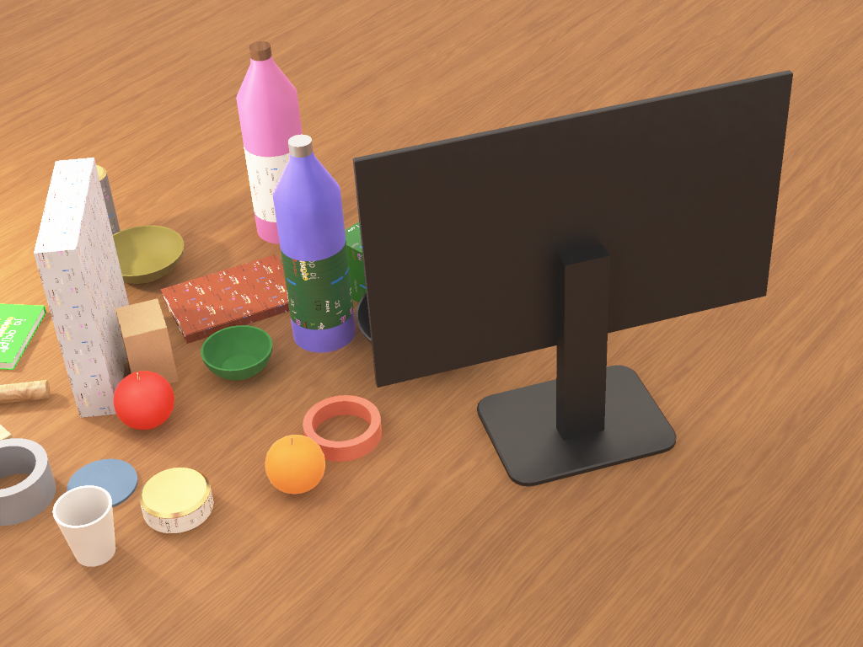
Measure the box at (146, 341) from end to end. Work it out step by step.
Real span ~ 9.5 cm
Opposite edges: (137, 303), (154, 372)
Span in pixels = sqrt((154 - 137)**2 + (372 - 303)**2) = 71 px
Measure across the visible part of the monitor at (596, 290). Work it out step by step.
Real span ~ 50.0 cm
Opposite edges: (371, 336), (770, 255)
Span in pixels = sqrt((770 - 371)**2 + (336 - 255)**2) = 407 px
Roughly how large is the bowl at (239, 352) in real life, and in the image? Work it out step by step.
Real span ~ 9.4 cm
Opposite edges: (201, 352), (270, 352)
Span in pixels = 270 - 201 = 69 px
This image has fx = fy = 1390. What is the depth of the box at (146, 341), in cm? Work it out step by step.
Depth = focal length * real span / span in pixels = 1390 * 9.5 / 71 = 186.0 cm
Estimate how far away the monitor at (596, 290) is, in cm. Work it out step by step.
Depth = focal length * real span / span in pixels = 1390 * 50.0 / 407 = 170.8 cm
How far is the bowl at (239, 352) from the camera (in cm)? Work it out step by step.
Depth = focal length * real span / span in pixels = 1390 * 9.4 / 69 = 189.4 cm
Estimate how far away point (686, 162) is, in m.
1.566
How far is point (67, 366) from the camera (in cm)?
177.7
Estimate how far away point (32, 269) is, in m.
2.107
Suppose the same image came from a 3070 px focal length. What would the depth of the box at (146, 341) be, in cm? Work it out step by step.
Depth = focal length * real span / span in pixels = 3070 * 9.5 / 71 = 410.8 cm
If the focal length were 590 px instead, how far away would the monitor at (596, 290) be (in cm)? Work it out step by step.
Depth = focal length * real span / span in pixels = 590 * 50.0 / 407 = 72.5 cm
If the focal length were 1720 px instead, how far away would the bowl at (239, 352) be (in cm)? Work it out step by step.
Depth = focal length * real span / span in pixels = 1720 * 9.4 / 69 = 234.3 cm
